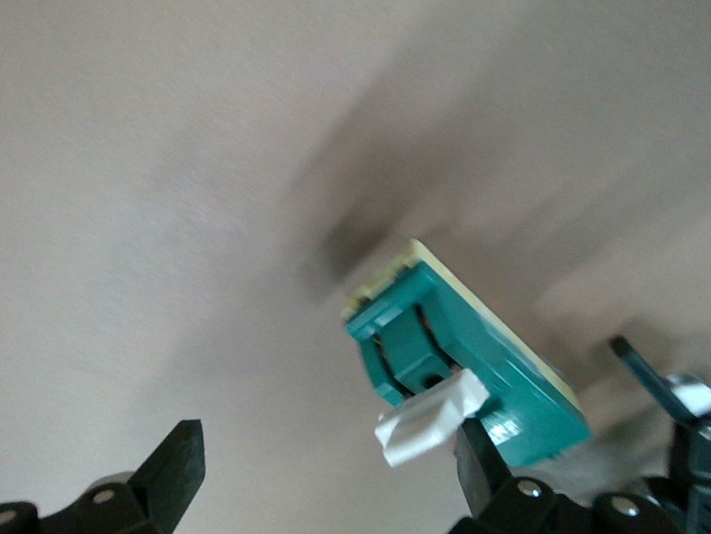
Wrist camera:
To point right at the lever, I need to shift 1.4 inches to the right and 0.5 inches up.
